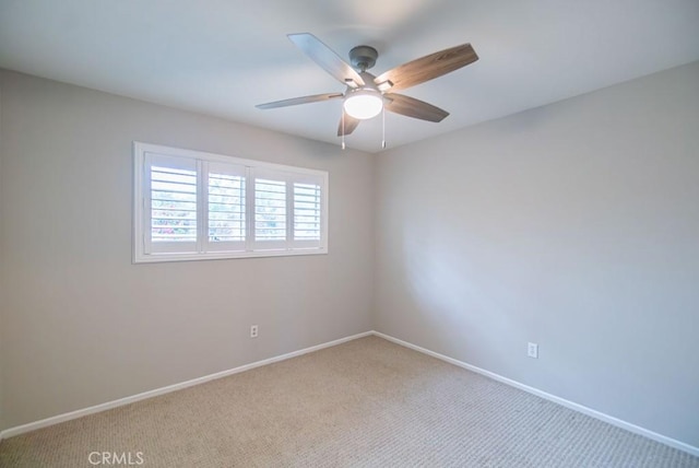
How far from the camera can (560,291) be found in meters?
2.66

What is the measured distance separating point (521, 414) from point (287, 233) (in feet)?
8.83

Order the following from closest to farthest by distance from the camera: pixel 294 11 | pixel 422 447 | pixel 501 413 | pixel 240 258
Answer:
1. pixel 294 11
2. pixel 422 447
3. pixel 501 413
4. pixel 240 258

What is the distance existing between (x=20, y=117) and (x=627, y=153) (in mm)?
4312

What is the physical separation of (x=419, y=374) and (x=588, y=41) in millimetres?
2918

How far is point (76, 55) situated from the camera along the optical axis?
2006mm

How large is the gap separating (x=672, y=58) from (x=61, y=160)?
4220 millimetres

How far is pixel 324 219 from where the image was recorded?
3.87 m

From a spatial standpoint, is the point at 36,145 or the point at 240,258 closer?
the point at 36,145

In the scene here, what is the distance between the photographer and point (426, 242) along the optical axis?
374 cm

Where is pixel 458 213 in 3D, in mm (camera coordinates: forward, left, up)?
(3430, -1167, 217)

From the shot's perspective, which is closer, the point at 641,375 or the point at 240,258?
the point at 641,375

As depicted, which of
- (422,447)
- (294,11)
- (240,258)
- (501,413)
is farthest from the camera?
(240,258)

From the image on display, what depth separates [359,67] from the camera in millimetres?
1969

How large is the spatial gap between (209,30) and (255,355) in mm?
2859

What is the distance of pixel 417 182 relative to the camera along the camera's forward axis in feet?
12.6

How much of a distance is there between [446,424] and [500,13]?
2.62 metres

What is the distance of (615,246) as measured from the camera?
239 cm

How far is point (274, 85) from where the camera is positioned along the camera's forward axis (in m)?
2.38

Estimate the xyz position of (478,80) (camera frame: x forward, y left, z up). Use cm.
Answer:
(230, -93, 111)

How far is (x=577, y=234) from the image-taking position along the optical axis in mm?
2572

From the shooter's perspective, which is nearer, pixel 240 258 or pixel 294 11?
pixel 294 11

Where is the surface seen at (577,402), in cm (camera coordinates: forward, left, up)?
(256, -182, -135)
